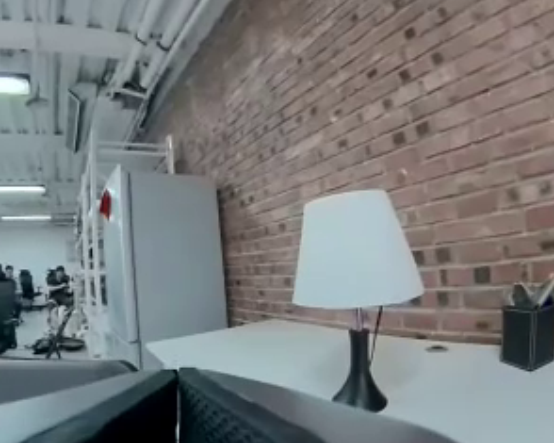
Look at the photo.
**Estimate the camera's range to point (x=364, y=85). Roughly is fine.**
about 3 ft

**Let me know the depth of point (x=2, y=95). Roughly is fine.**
about 6 ft

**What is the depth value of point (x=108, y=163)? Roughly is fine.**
about 6 ft

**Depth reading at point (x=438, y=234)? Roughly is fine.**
about 3 ft

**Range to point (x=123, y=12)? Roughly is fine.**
about 5 ft

